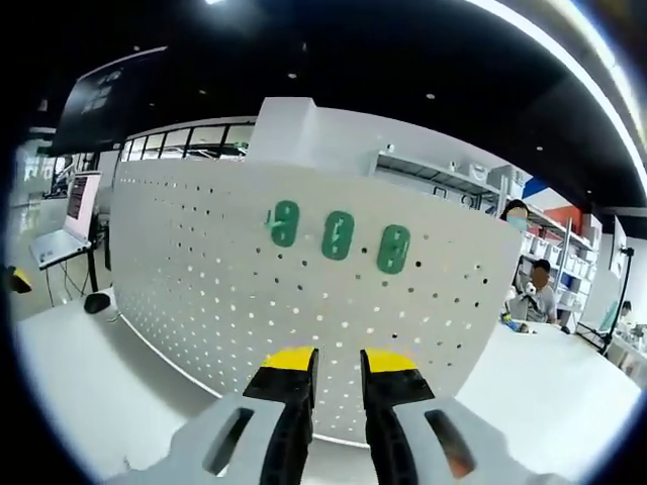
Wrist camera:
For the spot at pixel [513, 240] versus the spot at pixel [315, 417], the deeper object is the spot at pixel [315, 417].
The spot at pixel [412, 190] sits 176mm from the camera.
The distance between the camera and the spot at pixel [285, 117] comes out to 2420mm.
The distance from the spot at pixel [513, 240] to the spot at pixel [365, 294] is 165mm.
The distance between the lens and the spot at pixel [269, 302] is 213mm.
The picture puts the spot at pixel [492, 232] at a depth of 167mm.
